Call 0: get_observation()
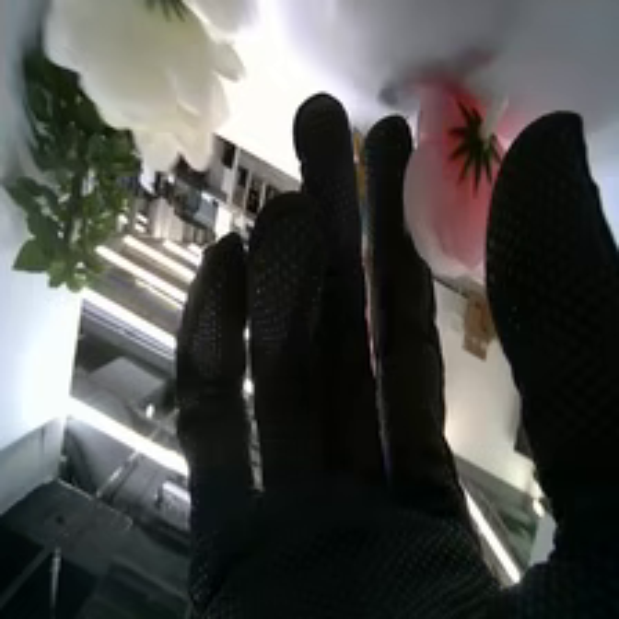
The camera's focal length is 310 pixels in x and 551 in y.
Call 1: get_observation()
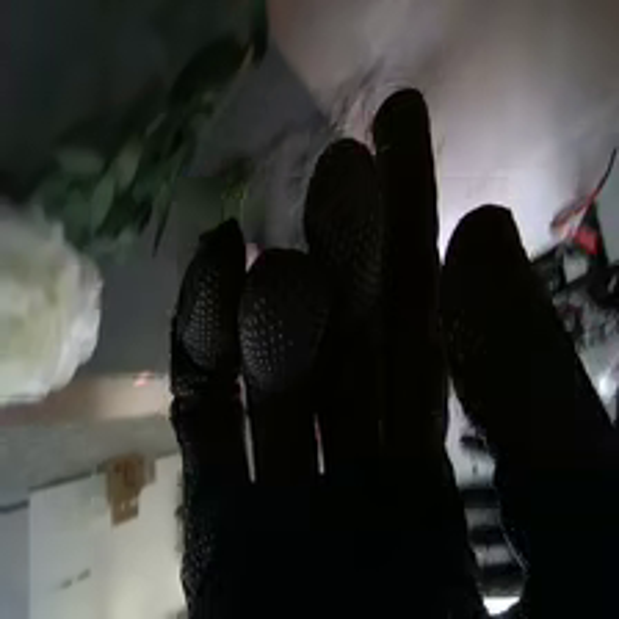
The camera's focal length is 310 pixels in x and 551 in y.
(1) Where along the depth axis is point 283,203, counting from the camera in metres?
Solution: It's 0.19 m away.
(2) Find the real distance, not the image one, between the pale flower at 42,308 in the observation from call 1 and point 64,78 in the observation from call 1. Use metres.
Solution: Looks like 0.06 m.
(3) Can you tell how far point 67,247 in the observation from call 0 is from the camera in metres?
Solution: Estimated at 2.56 m.
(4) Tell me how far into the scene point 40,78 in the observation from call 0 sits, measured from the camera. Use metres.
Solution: 2.28 m from the camera.
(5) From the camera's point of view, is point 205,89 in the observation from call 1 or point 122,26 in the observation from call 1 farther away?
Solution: point 205,89 in the observation from call 1
